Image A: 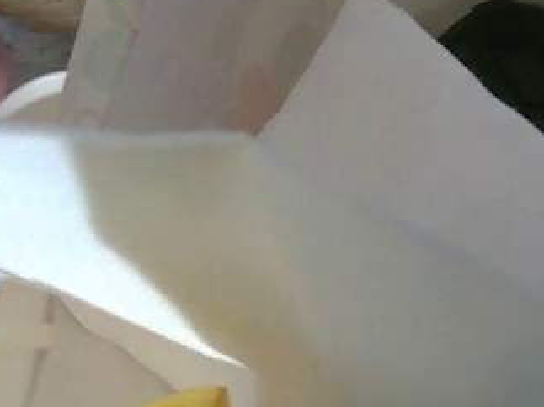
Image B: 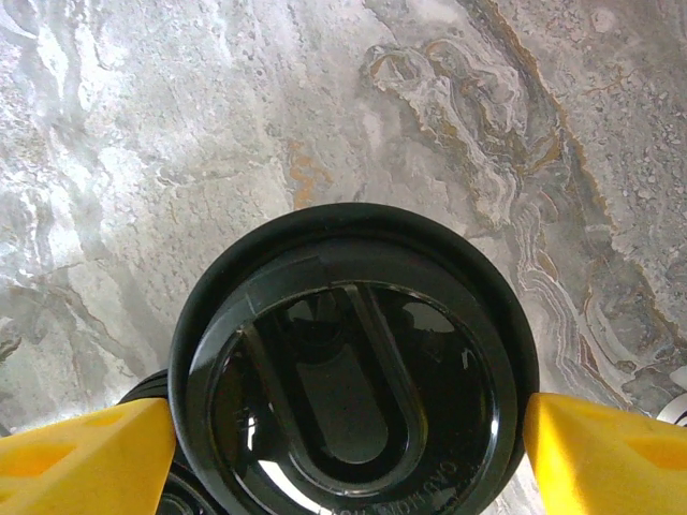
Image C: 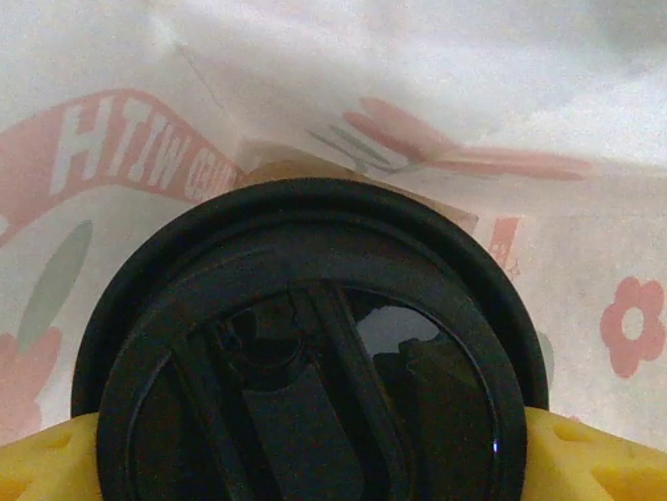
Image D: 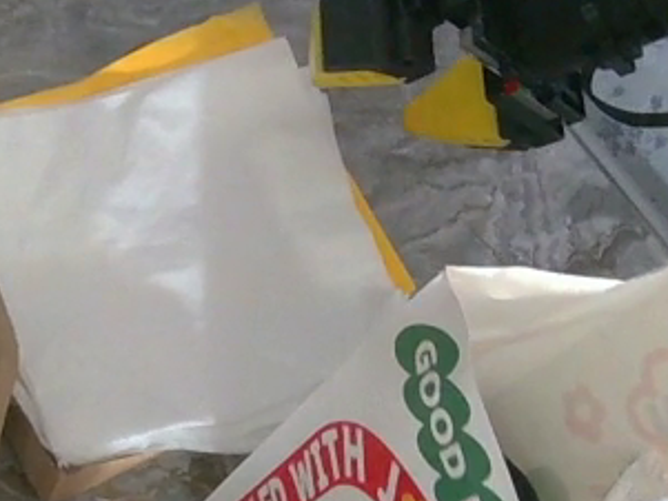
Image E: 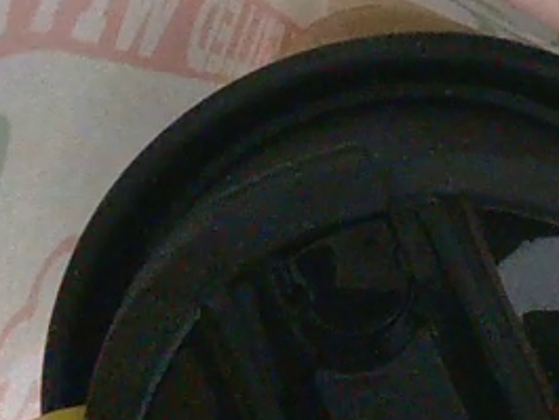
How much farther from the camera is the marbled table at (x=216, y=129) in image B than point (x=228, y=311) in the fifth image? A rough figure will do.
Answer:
12 centimetres
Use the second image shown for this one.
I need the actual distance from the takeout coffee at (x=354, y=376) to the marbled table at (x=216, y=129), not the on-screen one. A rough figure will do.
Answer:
roughly 16 centimetres
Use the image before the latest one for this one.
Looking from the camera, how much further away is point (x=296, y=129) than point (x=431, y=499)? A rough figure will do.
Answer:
roughly 27 centimetres
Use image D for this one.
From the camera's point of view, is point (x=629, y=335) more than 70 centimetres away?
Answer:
no
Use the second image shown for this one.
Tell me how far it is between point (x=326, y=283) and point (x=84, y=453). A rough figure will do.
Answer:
roughly 5 centimetres
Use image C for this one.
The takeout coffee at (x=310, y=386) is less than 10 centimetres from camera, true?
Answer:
yes
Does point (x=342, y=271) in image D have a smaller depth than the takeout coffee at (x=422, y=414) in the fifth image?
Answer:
no
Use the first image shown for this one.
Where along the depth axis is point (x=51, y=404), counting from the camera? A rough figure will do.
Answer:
roughly 12 centimetres
